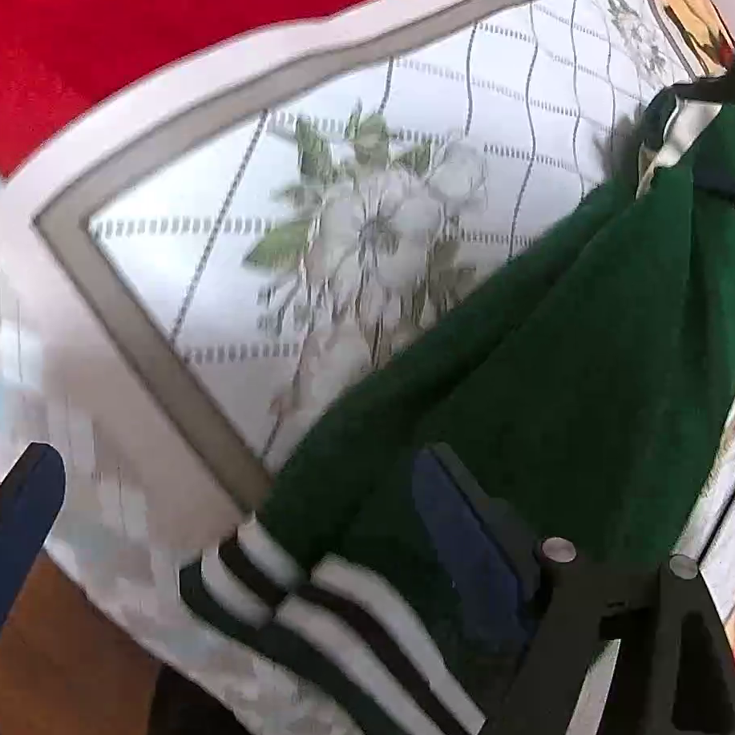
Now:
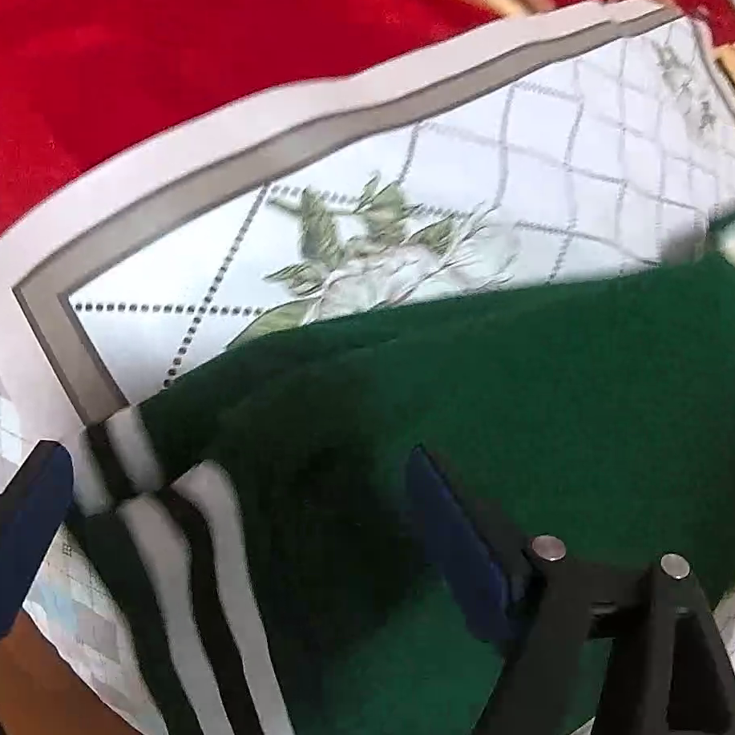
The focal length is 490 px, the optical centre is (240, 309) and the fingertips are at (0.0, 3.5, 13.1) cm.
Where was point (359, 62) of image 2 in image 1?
[336, 5]
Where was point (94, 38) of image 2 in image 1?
out of view
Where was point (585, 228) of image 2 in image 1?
[545, 154]
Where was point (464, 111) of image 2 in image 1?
[433, 49]
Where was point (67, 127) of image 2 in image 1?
[71, 66]
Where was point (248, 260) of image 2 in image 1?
[254, 181]
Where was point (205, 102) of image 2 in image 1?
[198, 41]
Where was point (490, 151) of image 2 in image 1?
[458, 84]
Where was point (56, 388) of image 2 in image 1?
[80, 311]
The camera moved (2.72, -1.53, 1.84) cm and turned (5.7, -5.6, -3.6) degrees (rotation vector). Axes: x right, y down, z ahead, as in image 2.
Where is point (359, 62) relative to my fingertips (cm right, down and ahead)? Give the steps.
Match in image 1: (336, 5)
Lens distortion: too large to triangulate
Depth ≈ 24.9 cm
Right of the camera ≈ 6.8 cm
Down from the camera ≈ -14.1 cm
Offset = (right, down, depth) − fingertips = (6.8, -14.1, 24.9) − (0.0, 3.5, 13.1) = (6.8, -17.6, 11.8) cm
Between the fingers? no
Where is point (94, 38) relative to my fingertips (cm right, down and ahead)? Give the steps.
Match in image 1: out of view, so can't triangulate
Depth ≈ 23.5 cm
Right of the camera ≈ -8.2 cm
Down from the camera ≈ -15.2 cm
Offset = (right, down, depth) − fingertips = (-8.2, -15.2, 23.5) − (0.0, 3.5, 13.1) = (-8.2, -18.7, 10.4) cm
Between the fingers? no
